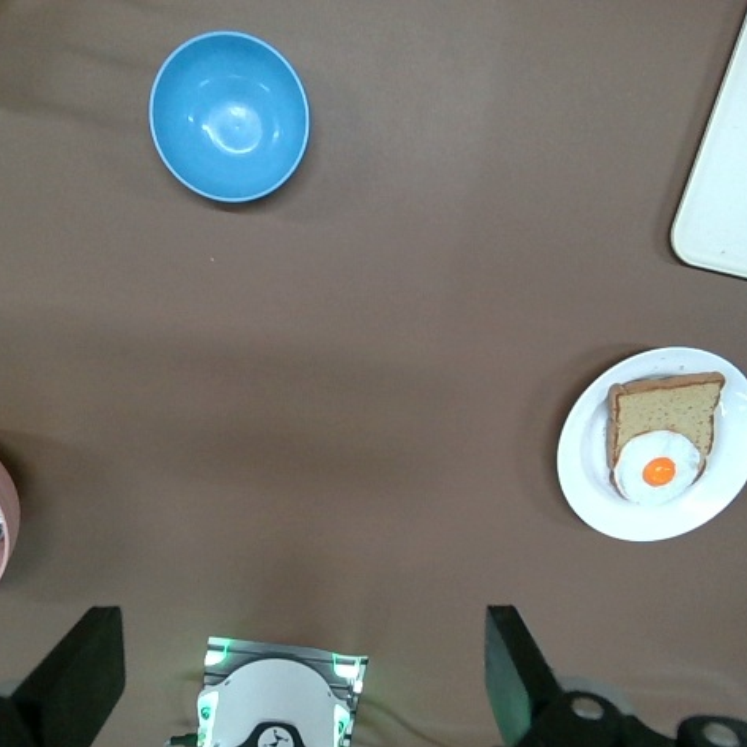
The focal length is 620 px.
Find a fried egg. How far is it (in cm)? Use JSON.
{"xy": [659, 462], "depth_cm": 65.5}
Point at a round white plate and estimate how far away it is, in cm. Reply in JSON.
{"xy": [584, 475], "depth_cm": 67.8}
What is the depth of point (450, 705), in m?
0.776
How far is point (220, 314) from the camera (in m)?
0.619
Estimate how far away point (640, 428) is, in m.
0.613
